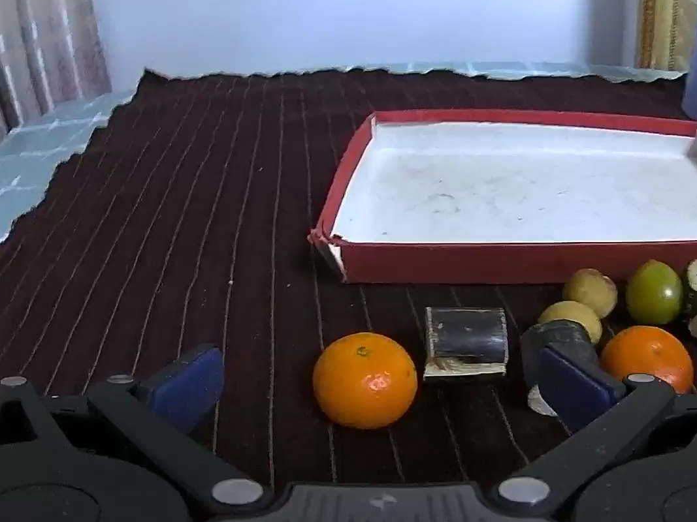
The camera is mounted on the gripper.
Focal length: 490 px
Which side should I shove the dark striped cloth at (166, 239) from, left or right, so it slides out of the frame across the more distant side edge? Left.
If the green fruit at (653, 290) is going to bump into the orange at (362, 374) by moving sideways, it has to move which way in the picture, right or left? Left.
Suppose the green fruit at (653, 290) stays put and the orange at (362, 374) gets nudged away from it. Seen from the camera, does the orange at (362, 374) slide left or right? Left.
